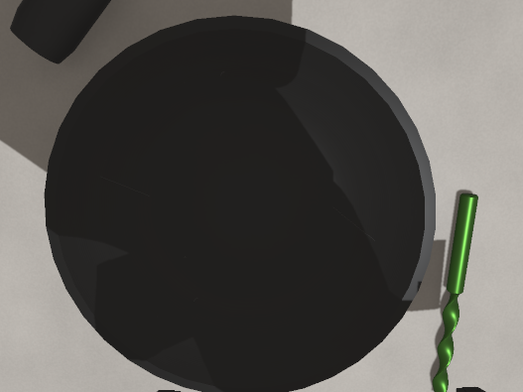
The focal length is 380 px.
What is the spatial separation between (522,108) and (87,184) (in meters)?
0.14

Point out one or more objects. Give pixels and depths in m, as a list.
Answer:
- plug (63, 11): 0.110 m
- bowl (240, 205): 0.126 m

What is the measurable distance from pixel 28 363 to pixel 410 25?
18.1 cm

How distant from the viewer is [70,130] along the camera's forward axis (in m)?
0.10

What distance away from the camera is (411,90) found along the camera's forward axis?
120mm

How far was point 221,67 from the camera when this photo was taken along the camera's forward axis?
4.28 inches

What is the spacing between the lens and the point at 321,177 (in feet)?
0.40

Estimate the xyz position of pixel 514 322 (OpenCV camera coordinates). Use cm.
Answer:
(9.2, 4.6, 13.1)

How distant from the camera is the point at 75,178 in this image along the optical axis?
0.11 m

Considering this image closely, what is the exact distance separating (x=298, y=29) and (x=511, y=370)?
0.14m

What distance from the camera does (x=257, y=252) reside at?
12.9 centimetres

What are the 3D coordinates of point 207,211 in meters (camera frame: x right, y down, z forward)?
(-0.018, 0.005, 0.127)

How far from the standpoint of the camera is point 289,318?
127mm

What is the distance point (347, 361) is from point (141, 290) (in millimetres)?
69

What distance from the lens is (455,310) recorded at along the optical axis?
12.8 centimetres
